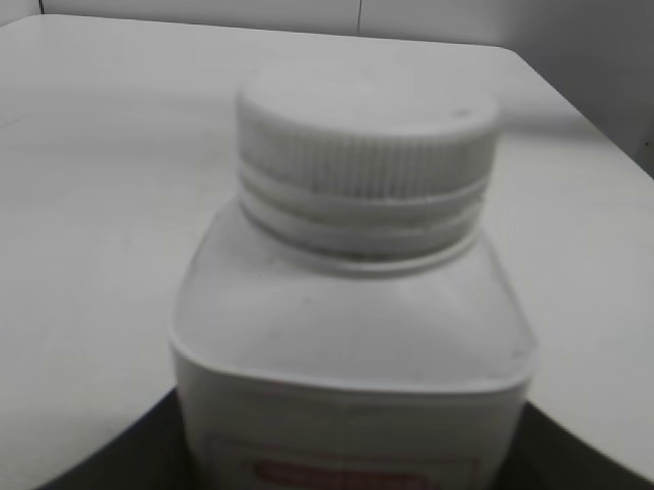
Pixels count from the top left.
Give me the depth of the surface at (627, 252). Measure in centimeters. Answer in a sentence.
It's about 25.8 centimetres away.
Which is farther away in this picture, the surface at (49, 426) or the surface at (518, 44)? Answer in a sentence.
The surface at (518, 44) lies farther out.
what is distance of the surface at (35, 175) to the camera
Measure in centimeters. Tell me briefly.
27.7 centimetres.
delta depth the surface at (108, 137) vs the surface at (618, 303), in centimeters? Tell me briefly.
Looks like 10.0 centimetres.
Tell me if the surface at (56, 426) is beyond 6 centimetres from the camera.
yes
